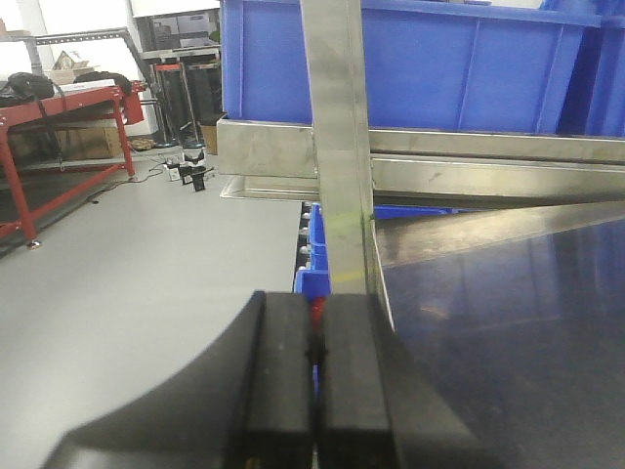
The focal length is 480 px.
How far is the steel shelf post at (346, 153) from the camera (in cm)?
56.2
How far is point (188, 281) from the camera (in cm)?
211.5
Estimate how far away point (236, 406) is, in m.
0.071
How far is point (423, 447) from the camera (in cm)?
6.4
